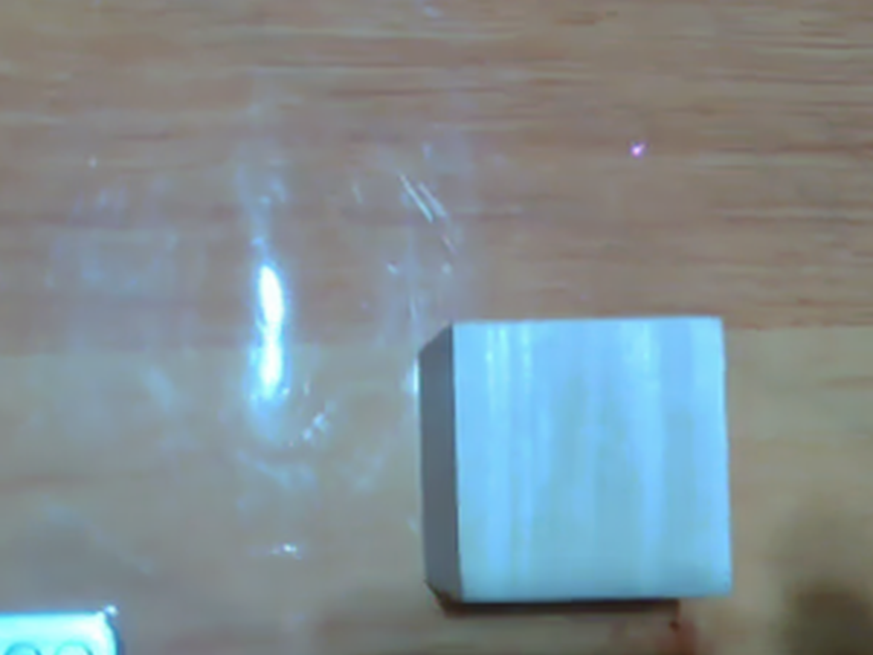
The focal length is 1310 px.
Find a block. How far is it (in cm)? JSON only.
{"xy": [572, 404], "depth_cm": 28.3}
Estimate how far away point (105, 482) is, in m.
0.34
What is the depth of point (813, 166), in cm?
34.4
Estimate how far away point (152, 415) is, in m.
0.34
